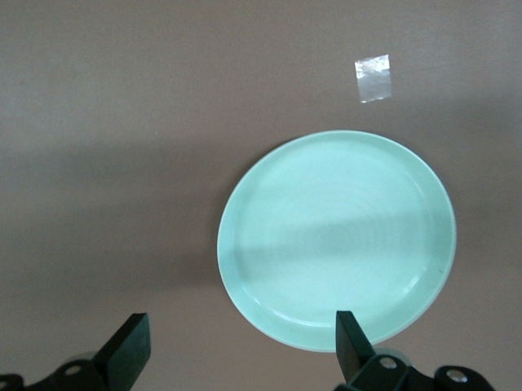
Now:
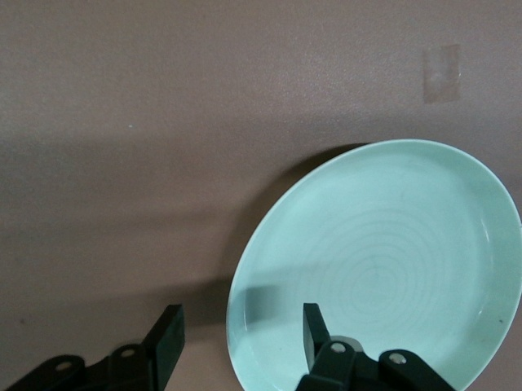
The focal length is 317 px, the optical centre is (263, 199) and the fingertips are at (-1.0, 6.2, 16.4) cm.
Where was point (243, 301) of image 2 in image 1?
[231, 256]
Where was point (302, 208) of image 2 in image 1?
[266, 184]
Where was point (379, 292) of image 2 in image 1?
[337, 245]
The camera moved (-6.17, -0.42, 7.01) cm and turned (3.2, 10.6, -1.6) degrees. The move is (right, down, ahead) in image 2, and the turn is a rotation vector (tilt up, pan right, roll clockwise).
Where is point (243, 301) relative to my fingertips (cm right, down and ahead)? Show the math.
Same point in image 1: (231, 256)
Lens distortion: small
Without the rotation = (231, 256) rotated by (-3.2, -10.6, 1.6) degrees = (167, 275)
Parallax in x = 167 - 243 = -76 px
Pixels from centre = 167 - 263 = -96 px
Depth = (focal length * move right - pixels from centre * move ahead) / parallax = (317 * (-6.17) - (-96) * 7.01) / (-76) = (-1955.89 - (-672.96)) / (-76) = -1282.93 / (-76) = 16.9 cm
Right of the camera = (x - centre x) * depth / focal length = (243 - 263) * 16.9 / 317 = -1.1 cm
Down from the camera = (y - centre y) * depth / focal length = (301 - 199) * 16.9 / 317 = 5.4 cm
From the fingertips = (right, down, depth) - fingertips = (-1.1, 5.4, 16.9) - (-1.0, 6.2, 16.4) = (-0.1, -0.8, 0.5) cm
Would closing now pinch that exact spot? maybe
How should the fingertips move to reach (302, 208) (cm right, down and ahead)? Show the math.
Same point in image 1: (266, 184)
Lens distortion: small
Without the rotation = (266, 184) rotated by (-3.2, -10.6, 1.6) degrees = (207, 201)
Parallax in x = 207 - 302 = -95 px
Pixels from centre = 207 - 263 = -56 px
Depth = (focal length * move right - pixels from centre * move ahead) / parallax = (317 * (-6.17) - (-56) * 7.01) / (-95) = (-1955.89 - (-392.56)) / (-95) = -1563.33 / (-95) = 16.5 cm
Right of the camera = (x - centre x) * depth / focal length = (302 - 263) * 16.5 / 317 = 2.0 cm
Down from the camera = (y - centre y) * depth / focal length = (208 - 199) * 16.5 / 317 = 0.5 cm
From the fingertips = (right, down, depth) - fingertips = (2.0, 0.5, 16.5) - (-1.0, 6.2, 16.4) = (3.0, -5.7, 0.1) cm
Would closing now pinch that exact spot? no
